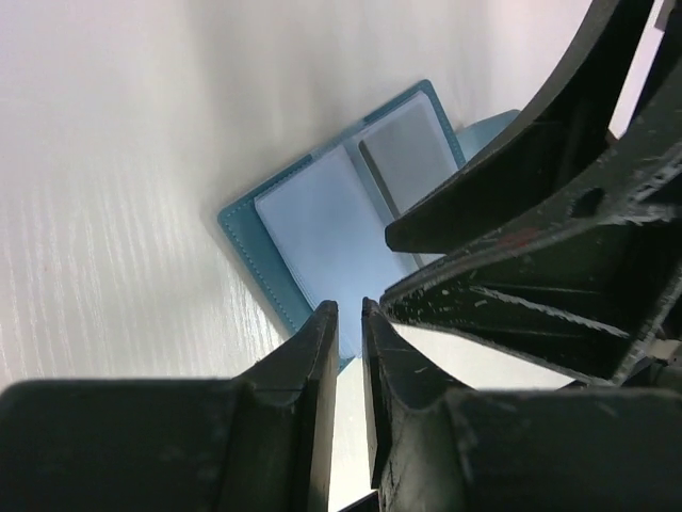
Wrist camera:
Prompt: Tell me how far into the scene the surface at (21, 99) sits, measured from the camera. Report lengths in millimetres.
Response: 149 mm

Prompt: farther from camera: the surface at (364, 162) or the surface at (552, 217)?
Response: The surface at (364, 162)

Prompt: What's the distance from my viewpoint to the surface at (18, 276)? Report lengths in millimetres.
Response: 151 mm

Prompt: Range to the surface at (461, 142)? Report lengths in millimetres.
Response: 266 mm

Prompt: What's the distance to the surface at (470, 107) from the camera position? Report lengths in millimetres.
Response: 274 mm

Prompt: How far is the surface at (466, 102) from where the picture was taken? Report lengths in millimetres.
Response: 272 mm

